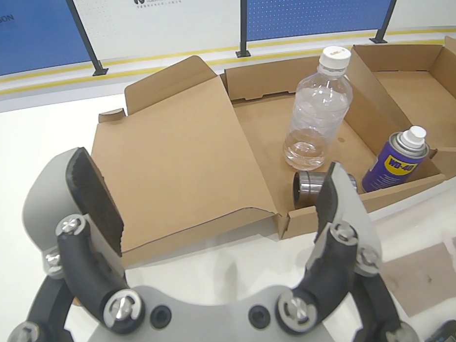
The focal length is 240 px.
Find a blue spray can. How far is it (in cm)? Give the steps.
Location: (405, 148)
Endpoints: (382, 149), (409, 173)
Apparent size = √((409 - 382)² + (173 - 149)²) = 36 px
Actual size ≈ 4.2 cm
Distance from the camera = focal length · actual size / apparent size = 240 · 4.2 / 36 = 28.0 cm
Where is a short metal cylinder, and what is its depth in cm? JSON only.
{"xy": [307, 183], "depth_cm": 29.7}
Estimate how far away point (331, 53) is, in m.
0.25
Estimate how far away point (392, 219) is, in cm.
30.5
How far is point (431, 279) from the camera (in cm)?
25.1
